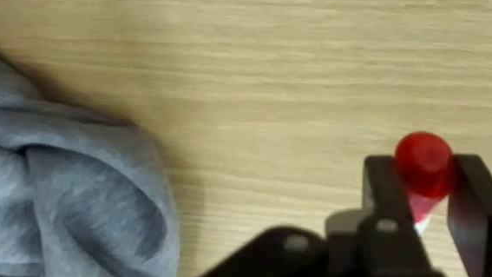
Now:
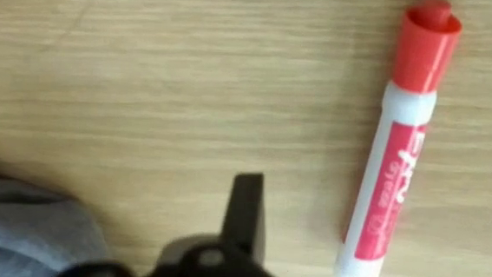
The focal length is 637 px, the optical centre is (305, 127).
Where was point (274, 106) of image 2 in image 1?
[302, 48]
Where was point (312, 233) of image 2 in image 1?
[328, 157]
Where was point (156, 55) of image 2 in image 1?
[210, 4]
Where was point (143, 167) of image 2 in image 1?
[192, 98]
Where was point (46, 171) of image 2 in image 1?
[112, 101]
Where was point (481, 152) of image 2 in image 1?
[466, 89]
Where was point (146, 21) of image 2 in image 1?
out of view
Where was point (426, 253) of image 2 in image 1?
hidden
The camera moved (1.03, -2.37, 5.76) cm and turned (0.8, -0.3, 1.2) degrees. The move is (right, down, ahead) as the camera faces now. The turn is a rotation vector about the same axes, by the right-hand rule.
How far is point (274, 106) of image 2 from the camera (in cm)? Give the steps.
In image 1: (302, 48)
Lens distortion: small
With the camera's turn undone = (302, 48) rotated by (-0.8, 0.3, -1.2) degrees = (304, 57)
Disparity in y = 57 − 106 = -49 px
Pixels from centre = 57 − 127 = -70 px
Depth = (focal length × move down − pixels from centre × move ahead) / disparity = (637 × (-2.37) − (-70) × 5.76) / (-49) = (-1509.69 − (-403.2)) / (-49) = -1106.49 / (-49) = 22.6 cm
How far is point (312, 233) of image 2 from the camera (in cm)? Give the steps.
In image 1: (328, 157)
Lens distortion: small
With the camera's turn undone = (328, 157) rotated by (-0.8, 0.3, -1.2) degrees = (332, 165)
Disparity in y = 165 − 233 = -68 px
Pixels from centre = 165 − 127 = 38 px
Depth = (focal length × move down − pixels from centre × move ahead) / disparity = (637 × (-2.37) − 38 × 5.76) / (-68) = (-1509.69 − 218.88) / (-68) = -1728.57 / (-68) = 25.4 cm
